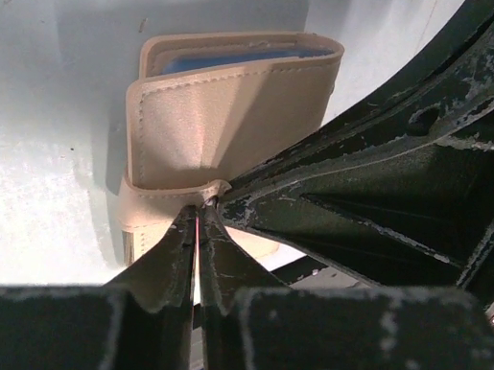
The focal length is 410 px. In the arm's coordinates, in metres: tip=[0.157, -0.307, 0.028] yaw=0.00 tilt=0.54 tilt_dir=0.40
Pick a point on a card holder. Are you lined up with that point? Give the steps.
Card holder: pixel (228, 121)
Going straight down, the gripper lands at: (171, 184)
Error right in the image ≈ 0.015 m
Error up in the image ≈ 0.034 m
Image right, in the arm's axes = (cos(yaw), sin(yaw)) = (cos(0.00), sin(0.00)) = (1.000, 0.000)
Image up, in the arm's axes = (-sin(yaw), cos(yaw)) = (0.000, 1.000)
Move = error right * image right + error up * image up = 0.015 * (1.000, 0.000) + 0.034 * (0.000, 1.000) = (0.015, 0.034) m
New position = tip + move = (0.157, -0.307) + (0.015, 0.034) = (0.172, -0.273) m
Distance to move = sqrt(0.015^2 + 0.034^2) = 0.037 m
Lined up (within 0.02 m)? 0.037 >= 0.02, so no
